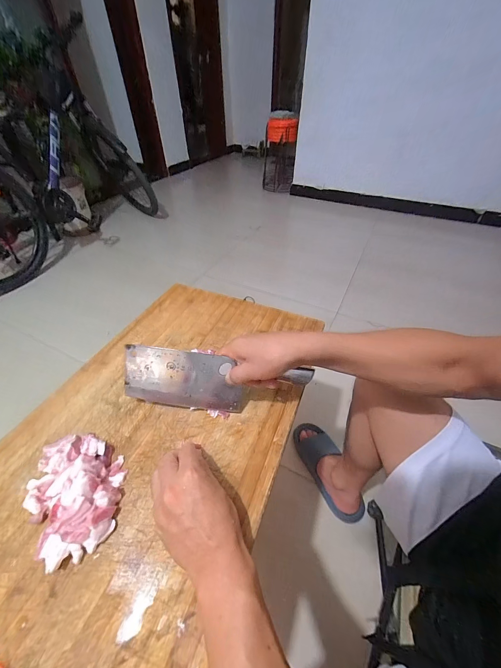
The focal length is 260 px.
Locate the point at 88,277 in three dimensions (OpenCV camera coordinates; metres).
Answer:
(-1.172, -0.406, 1.914)

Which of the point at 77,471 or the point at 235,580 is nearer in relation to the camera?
the point at 235,580

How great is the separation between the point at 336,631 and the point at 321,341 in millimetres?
662

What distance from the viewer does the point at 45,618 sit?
0.864 feet

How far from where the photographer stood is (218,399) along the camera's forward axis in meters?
0.41

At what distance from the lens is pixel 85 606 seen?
0.27 metres

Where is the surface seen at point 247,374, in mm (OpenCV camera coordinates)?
(-4, 55, 360)

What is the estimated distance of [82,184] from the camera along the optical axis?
1961mm

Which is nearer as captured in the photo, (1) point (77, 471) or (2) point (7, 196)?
(1) point (77, 471)

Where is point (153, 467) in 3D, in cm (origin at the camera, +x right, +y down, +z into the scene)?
(-13.4, 18.4, 36.5)

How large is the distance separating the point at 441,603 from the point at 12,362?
1.52 metres

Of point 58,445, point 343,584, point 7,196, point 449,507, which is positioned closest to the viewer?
point 58,445

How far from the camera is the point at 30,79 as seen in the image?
1535 mm

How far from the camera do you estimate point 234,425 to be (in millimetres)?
410

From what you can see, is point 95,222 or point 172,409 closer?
point 172,409

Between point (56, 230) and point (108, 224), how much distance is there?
372 mm

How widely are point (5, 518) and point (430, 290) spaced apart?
6.289 ft

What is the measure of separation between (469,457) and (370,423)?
14.4 cm

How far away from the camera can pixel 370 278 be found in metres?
1.60

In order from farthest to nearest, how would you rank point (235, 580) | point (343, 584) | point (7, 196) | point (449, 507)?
point (7, 196), point (343, 584), point (449, 507), point (235, 580)

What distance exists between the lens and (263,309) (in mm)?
606

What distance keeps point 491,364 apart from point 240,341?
0.994 ft

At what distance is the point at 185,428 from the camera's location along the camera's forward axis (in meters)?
0.41
